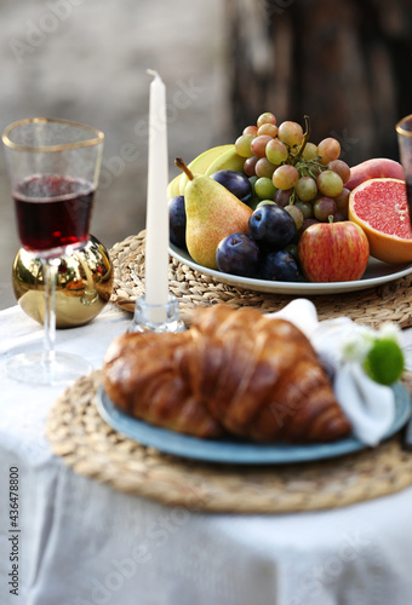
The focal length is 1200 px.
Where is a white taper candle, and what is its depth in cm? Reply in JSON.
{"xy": [158, 205], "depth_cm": 102.1}
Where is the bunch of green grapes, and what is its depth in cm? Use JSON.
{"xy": [295, 170], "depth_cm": 121.9}
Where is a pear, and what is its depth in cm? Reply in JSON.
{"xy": [210, 215], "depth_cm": 121.5}
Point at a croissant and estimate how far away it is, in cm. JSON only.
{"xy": [227, 380], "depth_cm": 83.8}
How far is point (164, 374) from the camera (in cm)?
86.2
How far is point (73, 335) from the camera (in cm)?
111.7
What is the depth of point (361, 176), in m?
1.303
